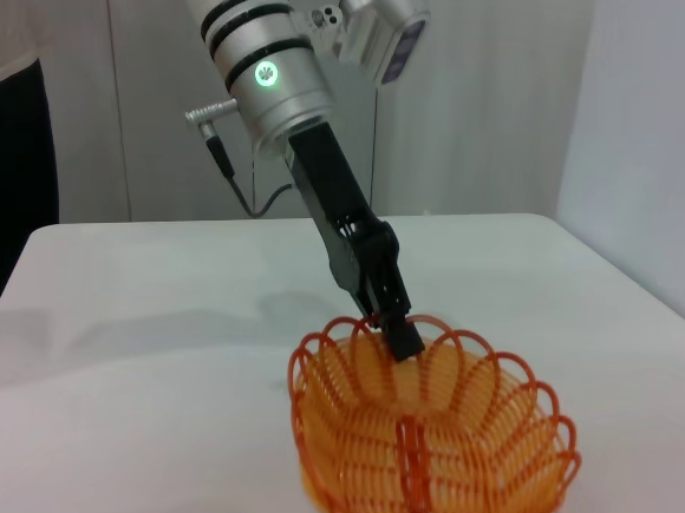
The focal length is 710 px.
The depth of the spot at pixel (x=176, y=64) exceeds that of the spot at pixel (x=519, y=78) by 0.59 m.
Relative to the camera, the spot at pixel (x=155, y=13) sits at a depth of 1.72 m.
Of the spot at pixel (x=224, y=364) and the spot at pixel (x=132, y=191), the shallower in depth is the spot at pixel (x=224, y=364).
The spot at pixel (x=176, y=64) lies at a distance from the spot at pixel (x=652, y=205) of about 1.34 m.
